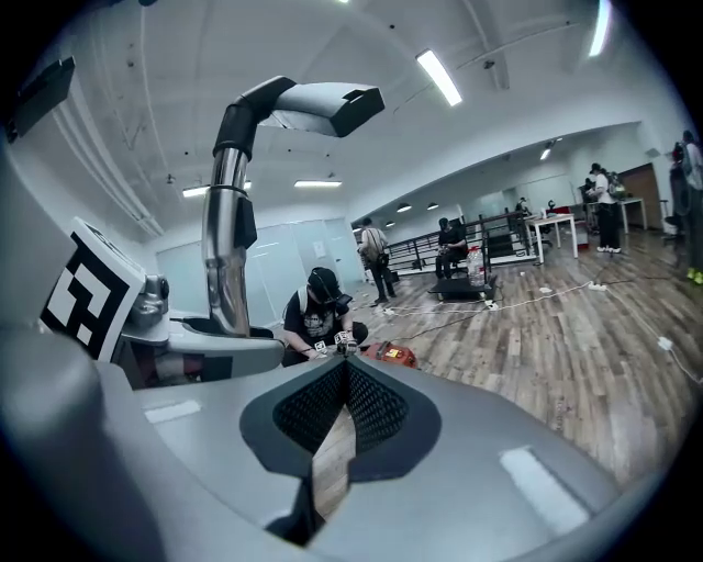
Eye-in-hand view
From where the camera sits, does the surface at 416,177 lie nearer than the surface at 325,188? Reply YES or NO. YES
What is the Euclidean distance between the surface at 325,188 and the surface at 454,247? 3.91 m or so.
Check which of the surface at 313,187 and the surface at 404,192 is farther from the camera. Looks like the surface at 313,187.
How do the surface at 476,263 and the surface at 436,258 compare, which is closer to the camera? The surface at 476,263 is in front.
